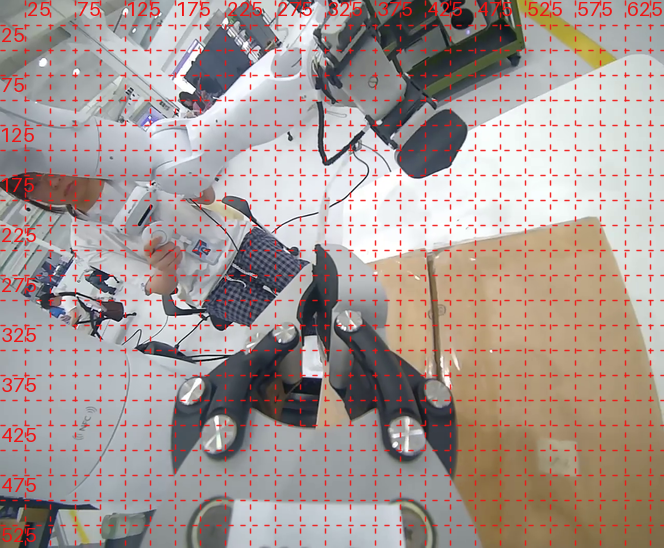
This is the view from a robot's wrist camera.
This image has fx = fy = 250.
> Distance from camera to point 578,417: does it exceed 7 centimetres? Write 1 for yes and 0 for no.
1
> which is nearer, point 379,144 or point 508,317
Point 508,317
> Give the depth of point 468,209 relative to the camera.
39.9 centimetres
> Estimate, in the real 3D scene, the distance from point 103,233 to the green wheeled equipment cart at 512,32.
204.5 centimetres
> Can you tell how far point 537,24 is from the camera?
126.7 centimetres
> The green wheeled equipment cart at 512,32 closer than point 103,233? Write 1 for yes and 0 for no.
0
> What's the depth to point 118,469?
29.4 centimetres
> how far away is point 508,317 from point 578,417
7.0 centimetres
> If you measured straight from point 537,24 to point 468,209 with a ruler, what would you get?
195.0 centimetres
